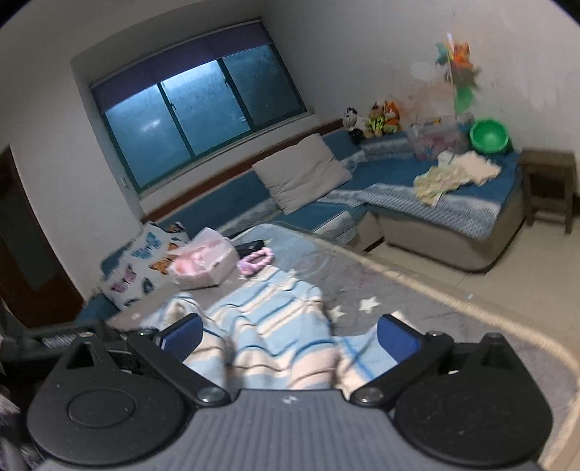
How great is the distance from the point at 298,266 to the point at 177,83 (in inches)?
110.88

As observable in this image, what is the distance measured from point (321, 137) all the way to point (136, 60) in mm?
2148

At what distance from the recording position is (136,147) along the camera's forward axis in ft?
7.386

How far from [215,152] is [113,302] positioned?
1.710 metres

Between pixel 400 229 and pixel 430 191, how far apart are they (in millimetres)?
321

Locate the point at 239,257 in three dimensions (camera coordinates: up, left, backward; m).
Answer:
(-0.013, 0.097, -0.517)

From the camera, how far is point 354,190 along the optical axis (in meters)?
1.670

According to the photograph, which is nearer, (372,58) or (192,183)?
(372,58)

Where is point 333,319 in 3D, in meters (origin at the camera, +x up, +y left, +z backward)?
(-0.069, -0.044, -0.264)

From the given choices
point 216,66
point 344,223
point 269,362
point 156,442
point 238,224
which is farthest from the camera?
point 216,66

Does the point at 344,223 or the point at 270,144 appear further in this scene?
the point at 270,144

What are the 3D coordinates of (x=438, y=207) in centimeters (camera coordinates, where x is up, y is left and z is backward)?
(19.2, -64.9, -103.7)

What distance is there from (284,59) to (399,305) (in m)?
3.194

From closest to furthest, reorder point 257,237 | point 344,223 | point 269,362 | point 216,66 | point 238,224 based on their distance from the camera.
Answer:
point 269,362, point 257,237, point 344,223, point 238,224, point 216,66

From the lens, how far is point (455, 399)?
1.82 inches

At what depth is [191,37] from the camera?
209.8 cm

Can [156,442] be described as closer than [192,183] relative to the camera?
Yes

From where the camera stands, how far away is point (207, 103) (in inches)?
95.40

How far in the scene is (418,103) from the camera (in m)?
1.547

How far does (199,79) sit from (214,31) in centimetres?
65.7

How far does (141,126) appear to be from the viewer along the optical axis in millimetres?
2222

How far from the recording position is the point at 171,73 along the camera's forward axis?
216.2 cm

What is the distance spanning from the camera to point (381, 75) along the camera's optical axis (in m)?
1.659
